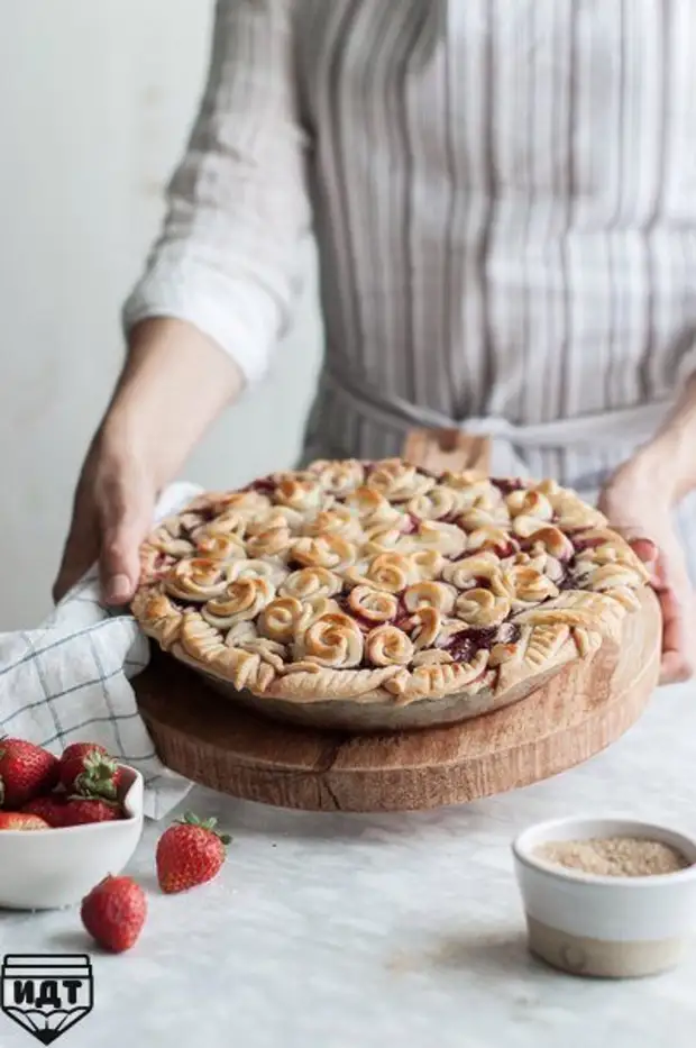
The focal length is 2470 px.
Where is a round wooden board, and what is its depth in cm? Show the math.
Position in the image: (403, 757)
Endpoints: (161, 757), (641, 712)
Size in the image = sqrt((641 - 161)^2 + (757 - 712)^2) = 482 px
Actual size: about 25.4 cm
Depth = focal length * actual size / size in the image = 2470 * 25.4 / 482 = 130.2 cm
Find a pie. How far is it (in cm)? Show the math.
Position in the image: (384, 589)
Endpoints: (137, 593), (644, 584)
Size in the image = sqrt((644 - 137)^2 + (593 - 584)^2) = 507 px
Actual size: about 28.2 cm
Depth = focal length * actual size / size in the image = 2470 * 28.2 / 507 = 137.4 cm
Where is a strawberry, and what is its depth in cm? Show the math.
Position in the image: (115, 912)
Endpoints: (111, 949), (118, 877)
Size in the image = sqrt((118 - 111)^2 + (949 - 877)^2) = 72 px
Actual size: about 3.4 cm
Depth = focal length * actual size / size in the image = 2470 * 3.4 / 72 = 116.6 cm
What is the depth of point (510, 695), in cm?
130.8
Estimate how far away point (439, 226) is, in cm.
166.1
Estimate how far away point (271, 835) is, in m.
1.290
